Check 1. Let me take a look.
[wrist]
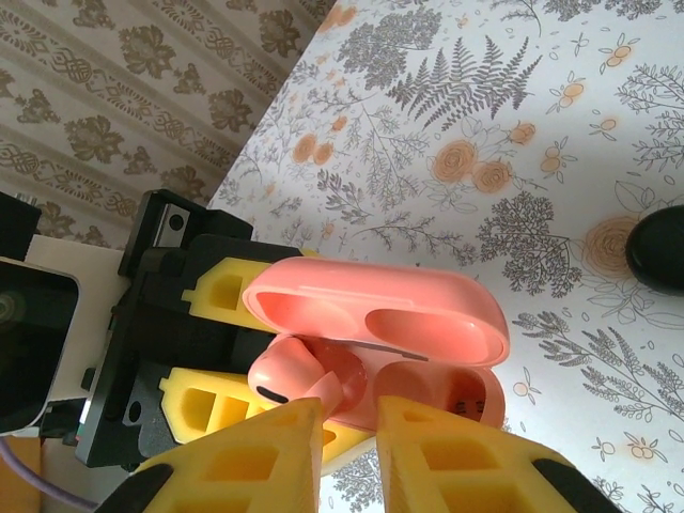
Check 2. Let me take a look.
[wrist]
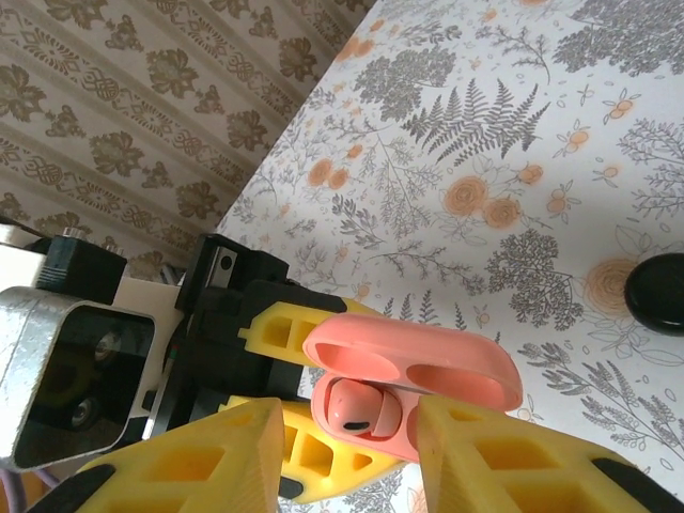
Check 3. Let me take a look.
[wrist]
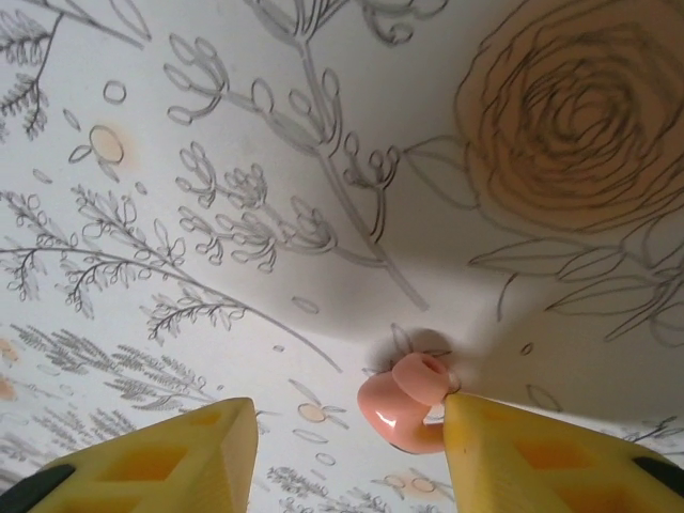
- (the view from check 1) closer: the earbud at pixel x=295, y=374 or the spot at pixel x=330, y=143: The earbud at pixel x=295, y=374
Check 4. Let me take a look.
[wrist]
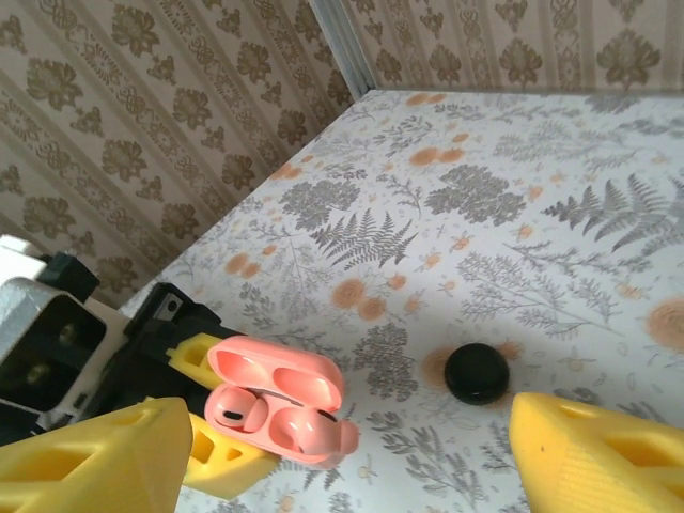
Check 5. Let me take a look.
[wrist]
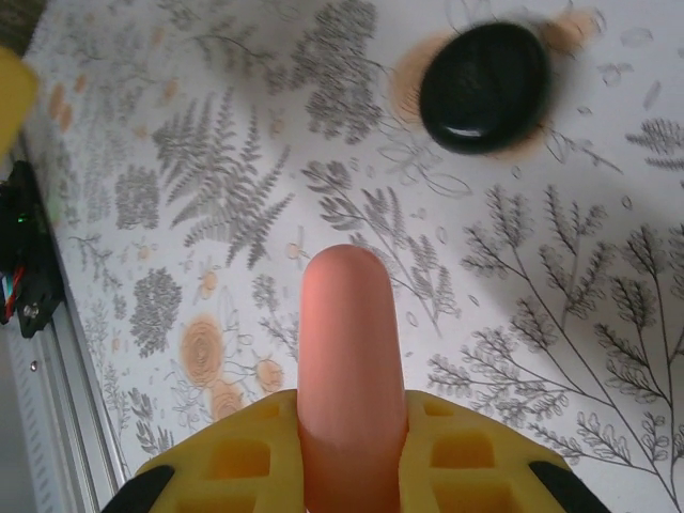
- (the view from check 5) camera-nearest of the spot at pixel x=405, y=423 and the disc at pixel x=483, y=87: The spot at pixel x=405, y=423
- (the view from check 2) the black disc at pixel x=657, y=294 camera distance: 238 mm
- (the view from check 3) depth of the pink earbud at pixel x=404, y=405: 94 mm
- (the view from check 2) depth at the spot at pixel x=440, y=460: 73 mm
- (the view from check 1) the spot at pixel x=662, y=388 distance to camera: 211 mm
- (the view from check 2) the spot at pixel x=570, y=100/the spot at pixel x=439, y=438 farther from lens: The spot at pixel x=570, y=100
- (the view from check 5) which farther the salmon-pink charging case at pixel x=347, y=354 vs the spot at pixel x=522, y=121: The spot at pixel x=522, y=121
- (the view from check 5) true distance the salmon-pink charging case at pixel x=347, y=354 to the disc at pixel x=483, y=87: 115 mm
